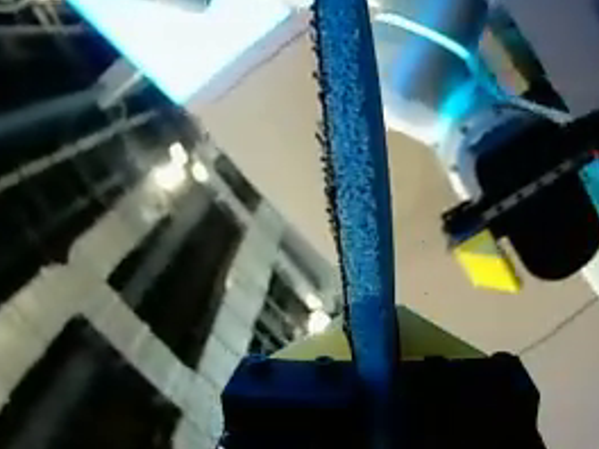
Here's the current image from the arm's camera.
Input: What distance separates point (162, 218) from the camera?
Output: 20.7 ft
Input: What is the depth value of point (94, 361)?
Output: 15.1 ft
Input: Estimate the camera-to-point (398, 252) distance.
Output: 9.0 ft
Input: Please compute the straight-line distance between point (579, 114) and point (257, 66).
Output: 5.4 ft
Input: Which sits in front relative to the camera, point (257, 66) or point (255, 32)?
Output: Point (255, 32)
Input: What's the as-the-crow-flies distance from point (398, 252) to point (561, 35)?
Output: 6.9 ft
